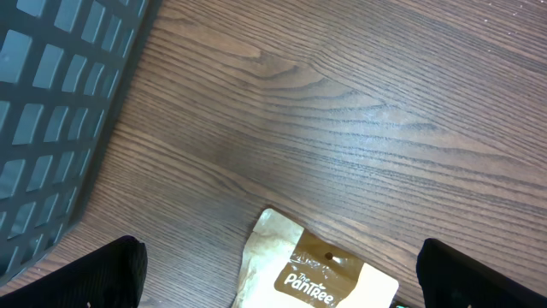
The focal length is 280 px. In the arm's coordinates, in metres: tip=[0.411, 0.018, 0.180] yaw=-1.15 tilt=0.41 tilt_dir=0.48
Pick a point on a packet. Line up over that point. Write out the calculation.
Packet: at (299, 274)
Where the gripper would land: (279, 180)
Offset right in the image ≈ 0.019 m
Offset up in the image ≈ -0.087 m
Image right, in the arm's axes = (cos(yaw), sin(yaw)) = (cos(-1.15), sin(-1.15)) = (0.408, -0.913)
Image up, in the arm's axes = (-sin(yaw), cos(yaw)) = (0.913, 0.408)
Move = offset right · image right + offset up · image up = 0.019 · (0.408, -0.913) + (-0.087) · (0.913, 0.408) = (-0.072, -0.053) m
Goal = tip + move = (0.411, 0.018) + (-0.072, -0.053) = (0.339, -0.035) m
Distance to move = √((-0.072)² + (-0.053)²) = 0.089 m
Lined up before the move (within 0.02 m)? 0.089 ≥ 0.02, so no
